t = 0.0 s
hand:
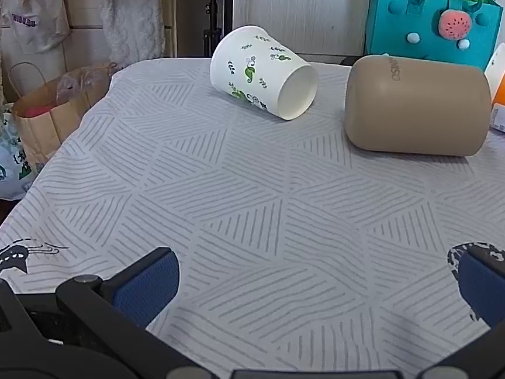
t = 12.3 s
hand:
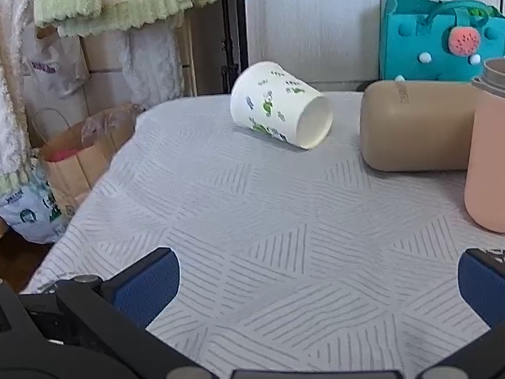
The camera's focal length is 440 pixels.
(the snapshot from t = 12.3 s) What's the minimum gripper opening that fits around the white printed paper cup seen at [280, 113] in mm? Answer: 61 mm.
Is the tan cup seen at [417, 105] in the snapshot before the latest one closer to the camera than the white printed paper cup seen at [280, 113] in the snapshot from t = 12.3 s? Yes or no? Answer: Yes.
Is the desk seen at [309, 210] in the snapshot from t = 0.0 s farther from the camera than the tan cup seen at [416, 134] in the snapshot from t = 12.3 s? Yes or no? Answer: No.
